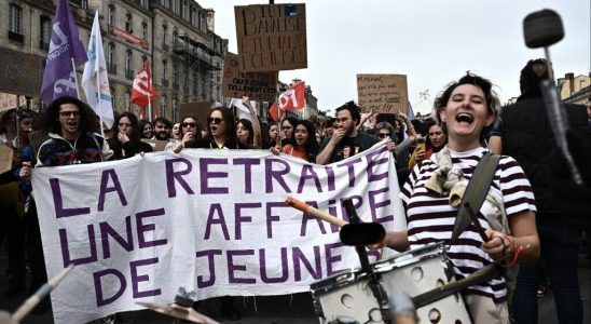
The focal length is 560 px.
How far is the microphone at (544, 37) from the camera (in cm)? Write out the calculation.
Edge pixels: (554, 9), (575, 183)
Real size across the view ~ 32.0 cm
Size in pixels = sqrt((575 - 554)**2 + (183 - 9)**2) = 175 px
Depth = focal length * real size / size in pixels = 560 * 32.0 / 175 = 102.4 cm
